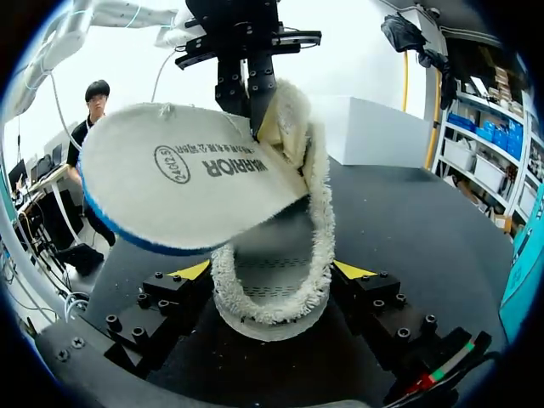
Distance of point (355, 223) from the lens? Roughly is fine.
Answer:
roughly 18 centimeters
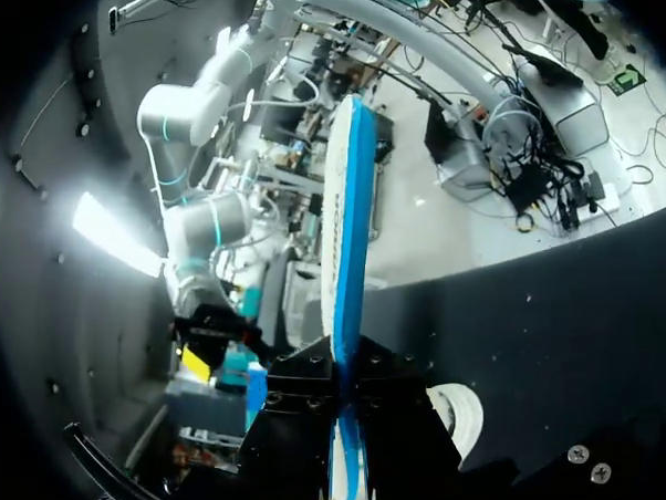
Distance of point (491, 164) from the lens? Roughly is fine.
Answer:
roughly 70 centimeters
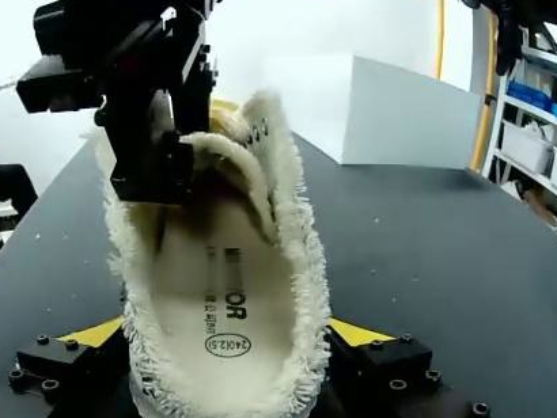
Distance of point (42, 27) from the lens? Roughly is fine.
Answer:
roughly 4 centimeters
